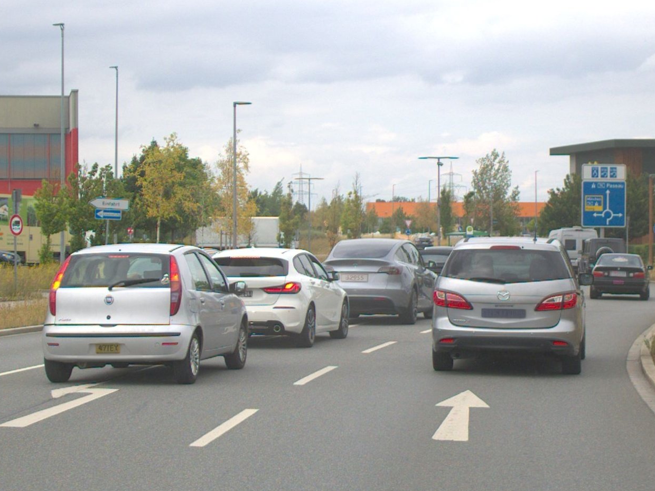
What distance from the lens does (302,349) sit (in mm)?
25456

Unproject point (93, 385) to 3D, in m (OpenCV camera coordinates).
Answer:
(-2.44, 1.45, 18.79)

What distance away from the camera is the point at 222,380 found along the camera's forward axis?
19.6m

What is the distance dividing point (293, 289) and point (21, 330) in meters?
8.08

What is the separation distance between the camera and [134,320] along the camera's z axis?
18451mm

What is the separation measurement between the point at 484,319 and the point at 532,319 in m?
0.54

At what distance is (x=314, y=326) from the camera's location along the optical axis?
25.5 metres

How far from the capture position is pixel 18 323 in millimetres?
32469

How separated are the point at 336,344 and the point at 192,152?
40.0 m

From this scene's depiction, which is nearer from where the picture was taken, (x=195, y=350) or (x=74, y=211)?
(x=195, y=350)

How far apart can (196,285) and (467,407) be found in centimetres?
329

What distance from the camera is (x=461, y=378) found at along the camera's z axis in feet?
67.5

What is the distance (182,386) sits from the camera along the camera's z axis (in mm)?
18774

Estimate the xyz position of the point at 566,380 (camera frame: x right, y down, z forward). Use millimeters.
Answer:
(2734, 1530, 20769)

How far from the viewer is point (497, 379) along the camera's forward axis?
20.7 m

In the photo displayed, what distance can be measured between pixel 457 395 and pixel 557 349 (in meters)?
2.26

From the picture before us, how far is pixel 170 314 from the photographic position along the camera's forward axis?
18501 mm

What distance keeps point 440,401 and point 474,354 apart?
10.4 ft

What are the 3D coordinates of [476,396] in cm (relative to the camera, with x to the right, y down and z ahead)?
(149, 150, 1816)
